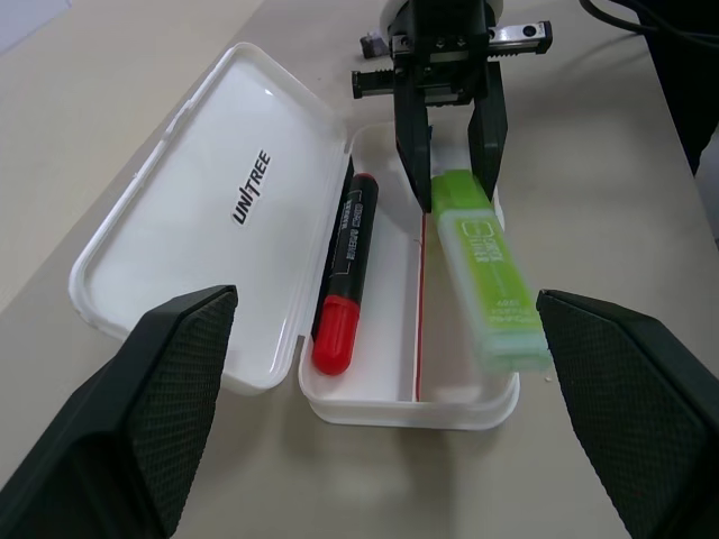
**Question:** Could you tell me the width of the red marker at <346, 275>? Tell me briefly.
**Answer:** Roughly 0.6 inches.

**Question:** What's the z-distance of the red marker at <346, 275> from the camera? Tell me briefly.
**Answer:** 8.6 inches, roughly.

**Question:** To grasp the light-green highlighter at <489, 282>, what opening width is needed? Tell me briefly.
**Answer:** Probably around 0.9 inches.

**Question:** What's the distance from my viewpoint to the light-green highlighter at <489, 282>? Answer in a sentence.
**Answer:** The camera is 6.5 inches from the light-green highlighter at <489, 282>.

